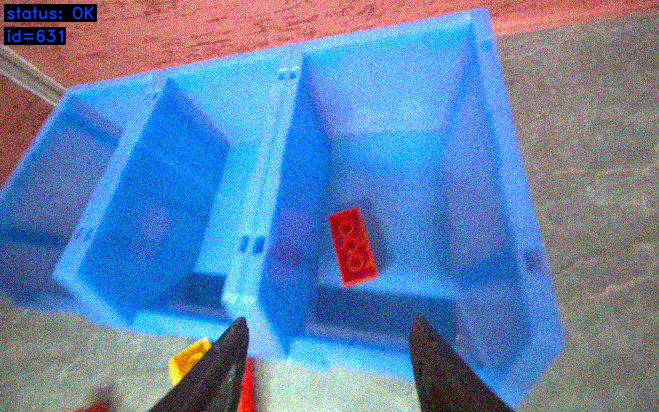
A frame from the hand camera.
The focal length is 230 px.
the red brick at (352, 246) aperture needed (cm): 3.3
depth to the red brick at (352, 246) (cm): 21.8
